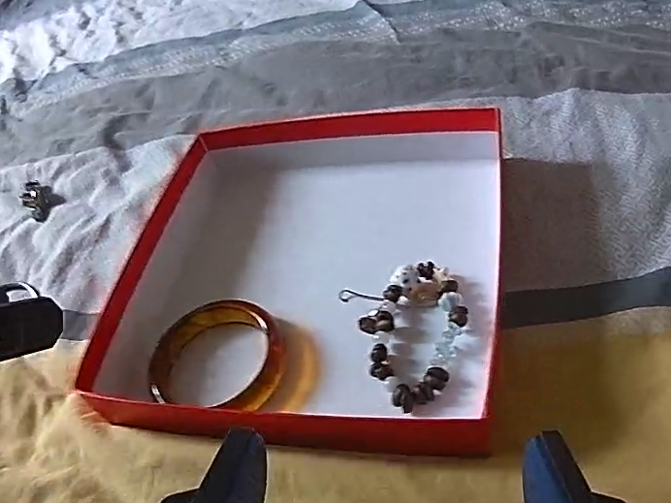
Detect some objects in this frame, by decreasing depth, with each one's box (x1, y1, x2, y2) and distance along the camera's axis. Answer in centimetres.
- red and white box: [76, 108, 502, 456]; 37.4 cm
- amber bangle: [148, 299, 285, 411]; 31.9 cm
- brown beaded bracelet: [339, 261, 468, 414]; 31.1 cm

